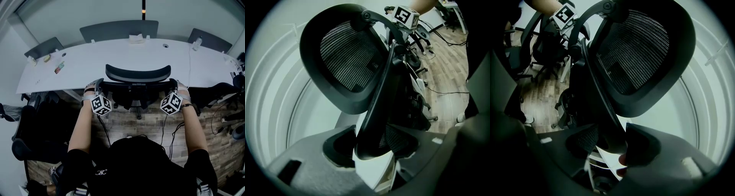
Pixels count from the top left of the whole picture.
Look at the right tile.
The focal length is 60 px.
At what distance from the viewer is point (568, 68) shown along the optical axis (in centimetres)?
73.4

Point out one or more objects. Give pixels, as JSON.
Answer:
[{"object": "frame bar", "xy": [581, 27]}]
